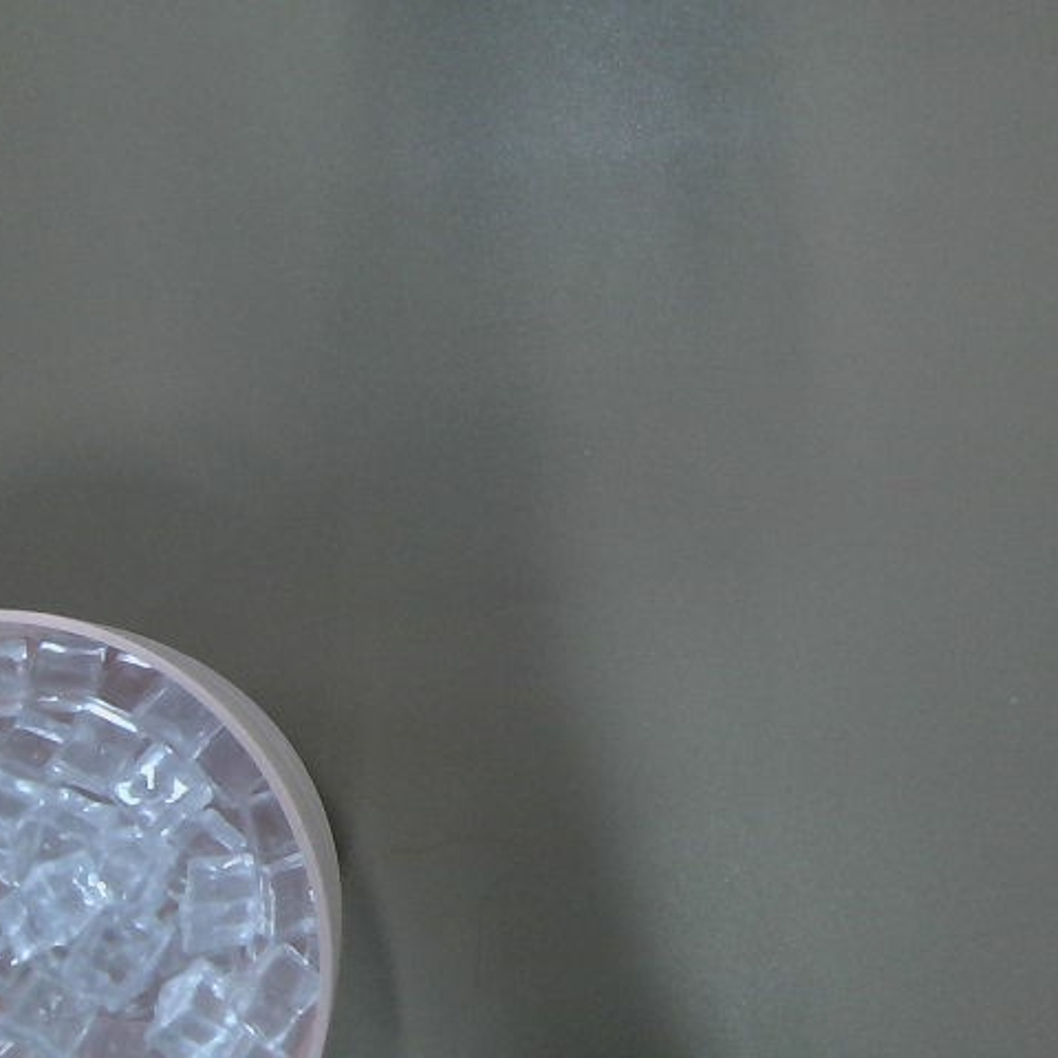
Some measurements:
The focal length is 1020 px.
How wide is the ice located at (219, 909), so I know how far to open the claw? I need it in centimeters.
Around 2.7 centimeters across.
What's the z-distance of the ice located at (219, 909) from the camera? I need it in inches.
About 13.1 inches.
